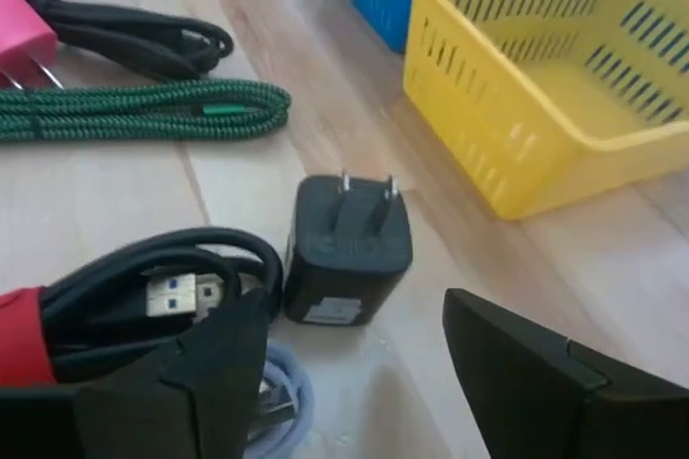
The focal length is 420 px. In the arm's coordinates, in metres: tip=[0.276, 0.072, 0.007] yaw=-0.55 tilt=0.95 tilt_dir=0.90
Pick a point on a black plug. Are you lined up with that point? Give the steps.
Black plug: at (347, 249)
Where the gripper would land if lowered vertically: (332, 345)
Offset right in the image ~ -0.003 m
Offset up in the image ~ 0.013 m
Image right, in the arm's axes = (cos(yaw), sin(yaw)) = (cos(-0.55), sin(-0.55)) = (0.853, -0.523)
Image up, in the arm's axes = (-sin(yaw), cos(yaw)) = (0.523, 0.853)
Move = offset right * image right + offset up * image up = -0.003 * (0.853, -0.523) + 0.013 * (0.523, 0.853) = (0.004, 0.013) m
Goal = tip + move = (0.276, 0.072) + (0.004, 0.013) = (0.280, 0.085) m
Length of the move = sqrt(0.004**2 + 0.013**2) = 0.014 m
Lined up (within 0.02 m)? 0.014 < 0.02, so yes
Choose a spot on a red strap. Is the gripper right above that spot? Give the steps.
Red strap: at (5, 338)
Where the gripper would land if lowered vertically: (332, 345)
Offset right in the image ~ -0.085 m
Offset up in the image ~ -0.012 m
Image right, in the arm's axes = (cos(yaw), sin(yaw)) = (cos(-0.55), sin(-0.55)) = (0.853, -0.523)
Image up, in the arm's axes = (-sin(yaw), cos(yaw)) = (0.523, 0.853)
Move = offset right * image right + offset up * image up = -0.085 * (0.853, -0.523) + (-0.012) * (0.523, 0.853) = (-0.079, 0.034) m
Goal = tip + move = (0.276, 0.072) + (-0.079, 0.034) = (0.197, 0.106) m
Length of the move = sqrt((-0.079)**2 + 0.034**2) = 0.086 m
Lined up (within 0.02 m)? 0.086 >= 0.02, so no
